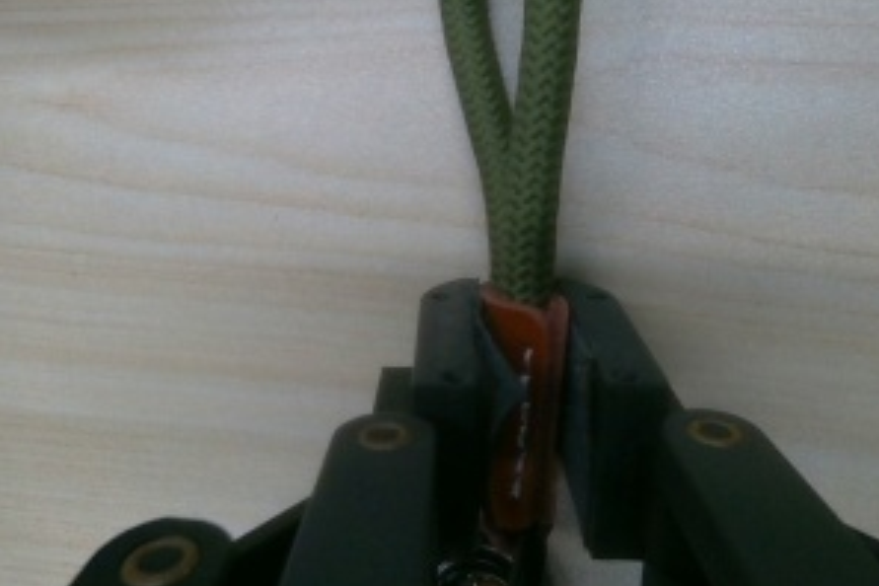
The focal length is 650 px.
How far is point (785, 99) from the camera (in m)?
0.102
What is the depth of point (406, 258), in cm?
11.7
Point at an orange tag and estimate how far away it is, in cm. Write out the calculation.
Location: (528, 327)
Edges: (525, 306), (525, 528)
Span in pixels = 528 - 306 = 222 px
Physical span ≈ 3.1 cm
Distance from the camera = focal length * physical span / span in pixels = 650 * 3.1 / 222 = 9.1 cm
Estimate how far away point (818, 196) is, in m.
0.103
